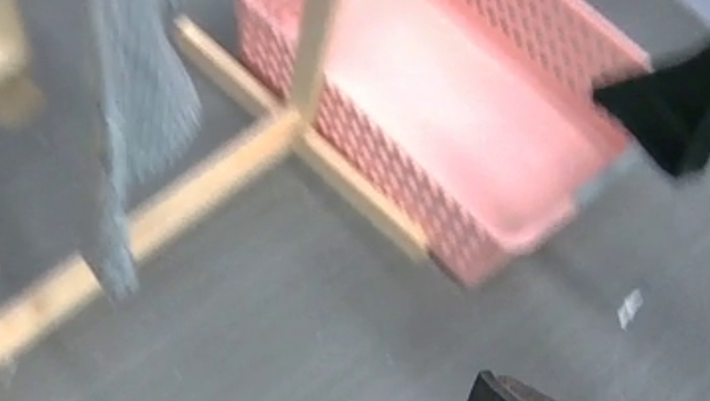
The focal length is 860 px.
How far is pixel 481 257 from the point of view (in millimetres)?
605

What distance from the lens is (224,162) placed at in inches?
24.15

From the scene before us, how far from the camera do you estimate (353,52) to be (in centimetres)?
74.2

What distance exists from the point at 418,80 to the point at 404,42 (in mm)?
40

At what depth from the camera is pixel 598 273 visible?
0.68 m

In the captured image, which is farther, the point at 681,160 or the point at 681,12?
the point at 681,12

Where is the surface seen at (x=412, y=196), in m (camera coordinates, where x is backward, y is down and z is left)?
(-0.626, -0.002, -0.038)

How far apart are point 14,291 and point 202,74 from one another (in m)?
0.24

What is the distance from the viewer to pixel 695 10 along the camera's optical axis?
0.85 m

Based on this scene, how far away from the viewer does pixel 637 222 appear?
710 millimetres

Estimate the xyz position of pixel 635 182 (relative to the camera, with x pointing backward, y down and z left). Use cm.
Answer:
(-73.0, -1.2, -22.1)

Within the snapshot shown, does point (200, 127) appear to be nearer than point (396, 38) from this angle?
Yes

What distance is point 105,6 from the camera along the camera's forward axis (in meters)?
0.25

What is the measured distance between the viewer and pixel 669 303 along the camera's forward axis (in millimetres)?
675

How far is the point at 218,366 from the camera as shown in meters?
0.57

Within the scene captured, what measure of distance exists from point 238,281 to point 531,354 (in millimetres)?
216

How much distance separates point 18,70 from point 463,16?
1.713 feet

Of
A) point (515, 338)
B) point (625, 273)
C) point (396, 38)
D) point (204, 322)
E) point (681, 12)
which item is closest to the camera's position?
point (204, 322)

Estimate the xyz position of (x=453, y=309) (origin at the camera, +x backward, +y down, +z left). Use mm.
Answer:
(-635, 80, -70)

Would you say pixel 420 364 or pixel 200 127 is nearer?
pixel 420 364

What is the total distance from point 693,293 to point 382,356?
250mm

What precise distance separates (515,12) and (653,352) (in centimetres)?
29.4

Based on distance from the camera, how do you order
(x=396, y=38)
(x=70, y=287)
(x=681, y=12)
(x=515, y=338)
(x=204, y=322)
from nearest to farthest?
(x=70, y=287) → (x=204, y=322) → (x=515, y=338) → (x=396, y=38) → (x=681, y=12)
